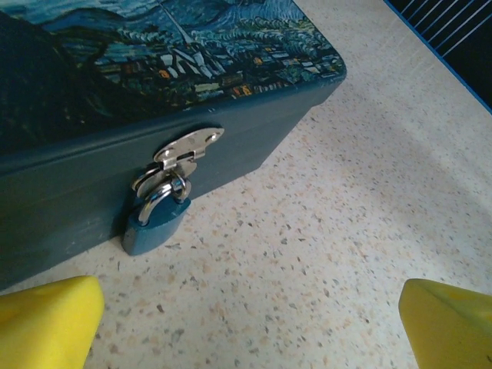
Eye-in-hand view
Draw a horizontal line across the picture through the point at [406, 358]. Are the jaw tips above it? yes
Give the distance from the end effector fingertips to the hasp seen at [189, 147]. 0.049 metres
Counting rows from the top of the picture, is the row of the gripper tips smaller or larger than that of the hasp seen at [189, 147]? larger
